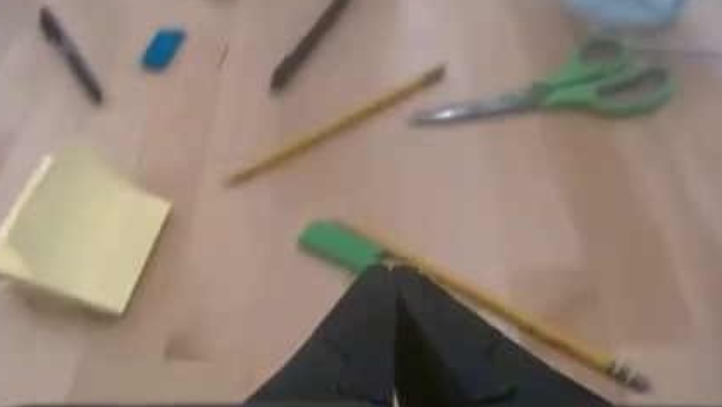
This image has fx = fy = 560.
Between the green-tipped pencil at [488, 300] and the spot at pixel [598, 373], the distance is 6.3 cm.
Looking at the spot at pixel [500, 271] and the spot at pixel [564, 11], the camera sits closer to the spot at pixel [500, 271].
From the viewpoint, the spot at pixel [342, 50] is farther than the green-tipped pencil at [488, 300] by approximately 14.1 cm.
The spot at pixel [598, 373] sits 28.2 cm from the camera.
